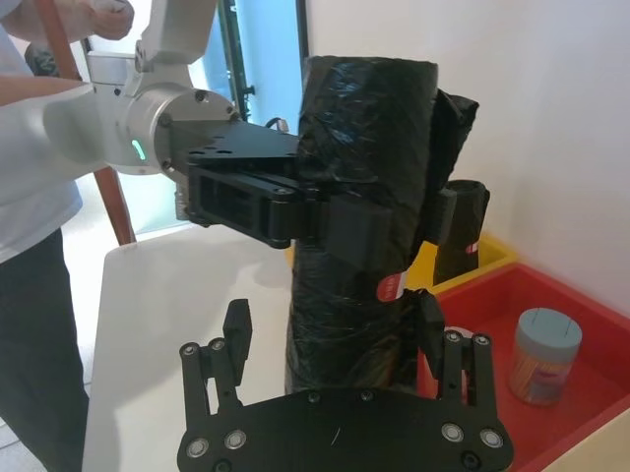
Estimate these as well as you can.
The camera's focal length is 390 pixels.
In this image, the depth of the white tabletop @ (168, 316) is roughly 52.6 cm.
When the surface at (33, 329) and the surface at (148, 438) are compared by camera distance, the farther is the surface at (33, 329).
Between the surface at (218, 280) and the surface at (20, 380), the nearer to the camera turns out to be the surface at (218, 280).
